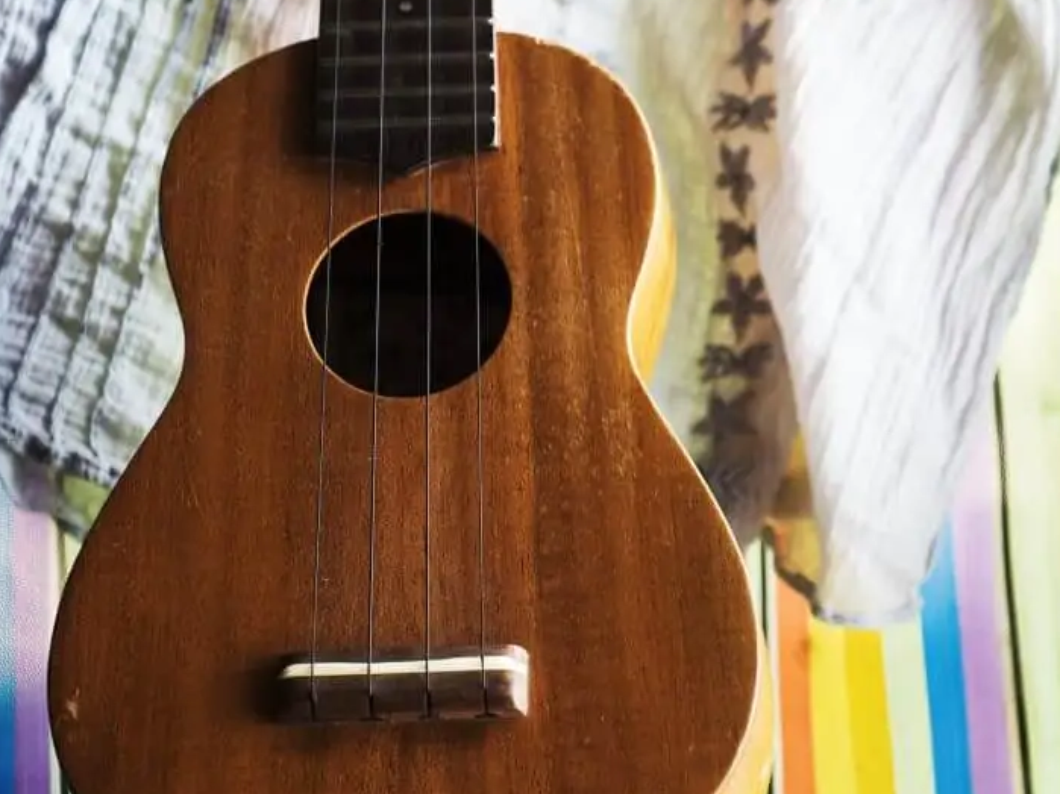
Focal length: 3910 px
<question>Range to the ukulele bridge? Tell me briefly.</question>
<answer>102.8 centimetres, roughly.</answer>
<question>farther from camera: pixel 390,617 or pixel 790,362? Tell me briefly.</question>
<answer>The more distant is pixel 790,362.</answer>
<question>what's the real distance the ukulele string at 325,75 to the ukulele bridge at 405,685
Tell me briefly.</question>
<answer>They're about 18.2 centimetres apart.</answer>
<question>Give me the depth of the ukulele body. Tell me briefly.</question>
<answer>That's 105.0 centimetres.</answer>
